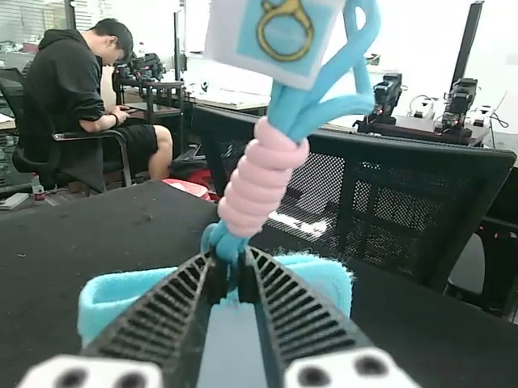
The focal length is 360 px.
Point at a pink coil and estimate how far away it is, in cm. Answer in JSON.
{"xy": [256, 187], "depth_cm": 11.3}
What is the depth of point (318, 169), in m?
0.538
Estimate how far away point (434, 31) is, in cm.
191.0
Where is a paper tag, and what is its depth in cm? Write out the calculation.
Pixel: (273, 38)
Opposite edges: (208, 27), (327, 45)
Span in the image = √((327 - 208)² + (45 - 27)²) = 120 px
Actual span ≈ 3.1 cm
Depth = focal length × actual span / span in the image = 360 × 3.1 / 120 = 9.3 cm
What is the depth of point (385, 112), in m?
1.211
